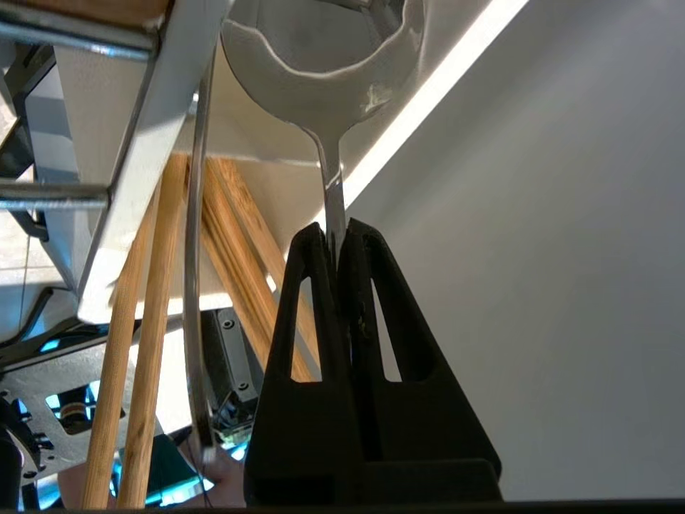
deeper of the point at [13, 158] and the point at [23, 477]:
The point at [13, 158].
the point at [40, 116] observed depth:
475 millimetres.
depth at the point at [34, 110]:
469 millimetres.
front-most of the point at [118, 226], the point at [43, 128]:
The point at [118, 226].
depth at the point at [212, 325]:
439 millimetres.
measured distance the point at [43, 128] to the point at [34, 110]:
22 millimetres.
d(the point at [13, 158], the point at [212, 325]):
338 millimetres.
